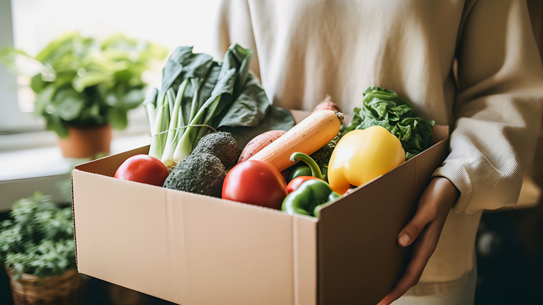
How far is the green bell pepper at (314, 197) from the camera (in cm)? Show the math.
Edge pixels: (289, 214), (325, 181)
Physical span ≈ 7.7 cm
Span in pixels = sqrt((325 - 289)^2 + (214 - 181)^2) = 49 px
Focal length ≈ 350 px
Distance = focal length * physical span / span in pixels = 350 * 7.7 / 49 = 55.0 cm
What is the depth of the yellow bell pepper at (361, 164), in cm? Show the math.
Edge pixels: (327, 178), (400, 142)
Physical span ≈ 16.3 cm
Span in pixels = sqrt((400 - 327)^2 + (178 - 142)^2) = 81 px
Distance = focal length * physical span / span in pixels = 350 * 16.3 / 81 = 70.4 cm
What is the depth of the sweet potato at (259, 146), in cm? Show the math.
Edge pixels: (237, 162), (284, 130)
Physical span ≈ 13.6 cm
Span in pixels = sqrt((284 - 237)^2 + (162 - 130)^2) = 57 px
Distance = focal length * physical span / span in pixels = 350 * 13.6 / 57 = 83.5 cm
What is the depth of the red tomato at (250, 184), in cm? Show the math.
Edge pixels: (223, 182), (287, 194)
Physical span ≈ 11.0 cm
Span in pixels = sqrt((287 - 223)^2 + (194 - 182)^2) = 65 px
Distance = focal length * physical span / span in pixels = 350 * 11.0 / 65 = 59.2 cm
